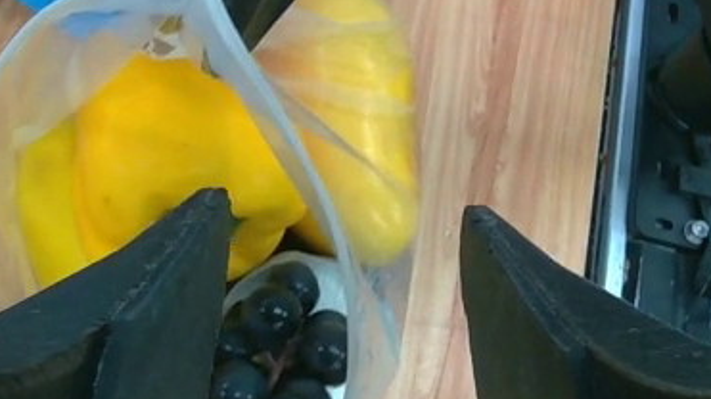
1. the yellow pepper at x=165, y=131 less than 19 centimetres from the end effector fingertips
yes
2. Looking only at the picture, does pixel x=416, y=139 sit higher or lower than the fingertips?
higher
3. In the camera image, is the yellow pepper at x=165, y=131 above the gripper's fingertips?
yes
